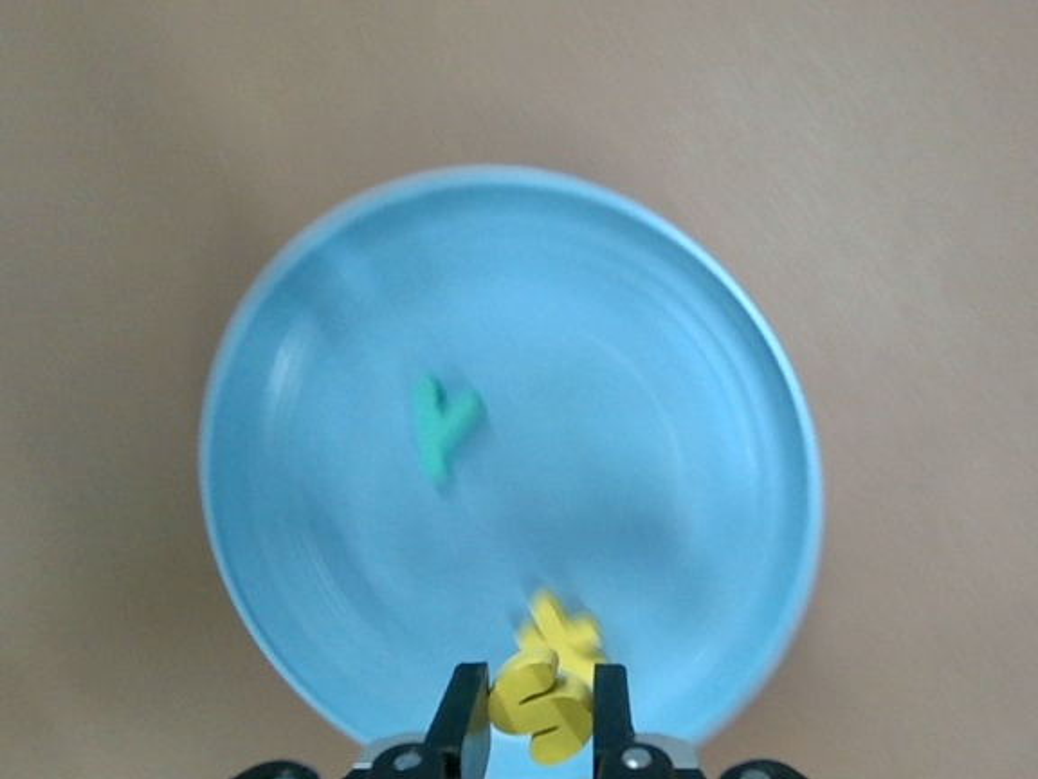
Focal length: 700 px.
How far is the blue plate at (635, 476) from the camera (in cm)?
22.1
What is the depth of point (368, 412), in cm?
24.0
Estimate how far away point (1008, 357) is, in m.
0.211
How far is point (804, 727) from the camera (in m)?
0.242
